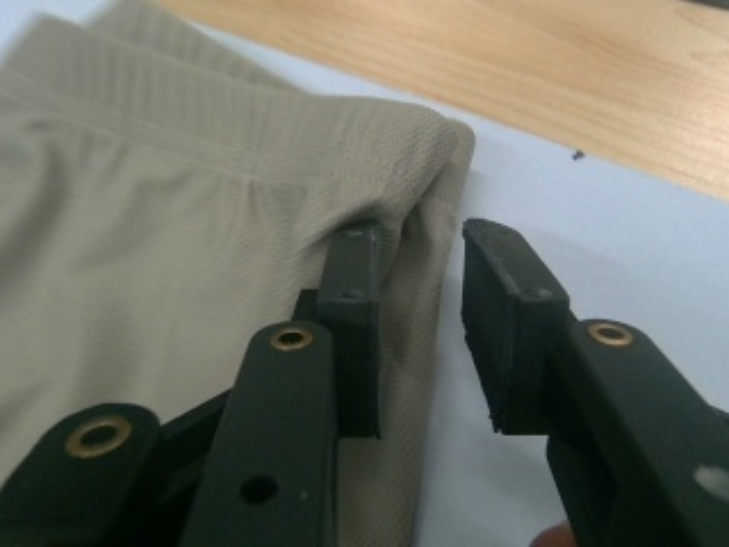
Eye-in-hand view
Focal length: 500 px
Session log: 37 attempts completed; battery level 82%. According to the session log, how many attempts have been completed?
The session log states that 37 attempts have been completed.

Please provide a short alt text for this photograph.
Two dark gripper fingers are positioned near the edge of a beige piece of fabric lying on a white surface.

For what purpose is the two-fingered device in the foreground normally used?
Grasping and holding objects

Camera-to-waistband seen at (x=187, y=126) range? In cm, please.
16.6

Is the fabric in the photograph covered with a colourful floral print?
No, the fabric is a plain colour without a floral print.

